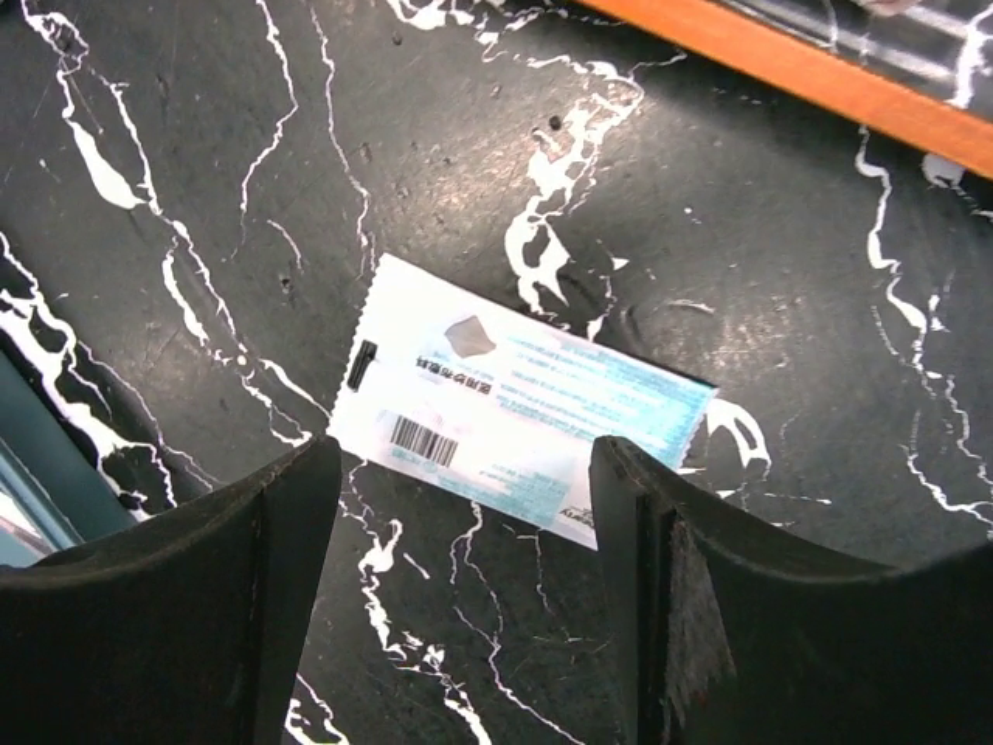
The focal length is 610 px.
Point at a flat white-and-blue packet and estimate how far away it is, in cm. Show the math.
Pixel: (520, 401)
Opposite edges: (477, 501), (548, 326)
Span in pixels = sqrt((548 - 477)^2 + (501 - 326)^2) = 189 px
Actual span ≈ 5.7 cm
Depth = focal length * actual span / span in pixels = 610 * 5.7 / 189 = 18.4 cm
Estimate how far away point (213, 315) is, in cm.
18.0
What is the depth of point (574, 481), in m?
0.181
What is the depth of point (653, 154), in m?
0.158
